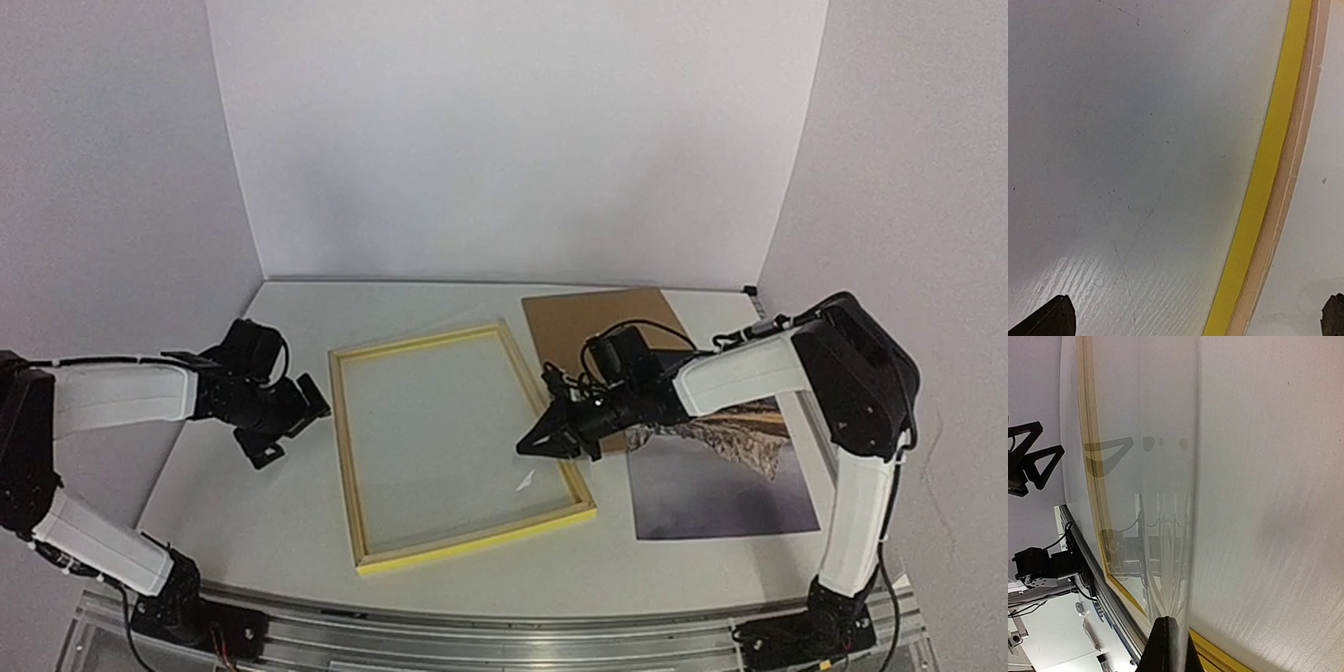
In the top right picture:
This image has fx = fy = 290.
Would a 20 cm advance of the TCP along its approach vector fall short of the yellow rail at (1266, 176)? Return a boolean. False
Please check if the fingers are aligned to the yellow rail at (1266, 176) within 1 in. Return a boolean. False
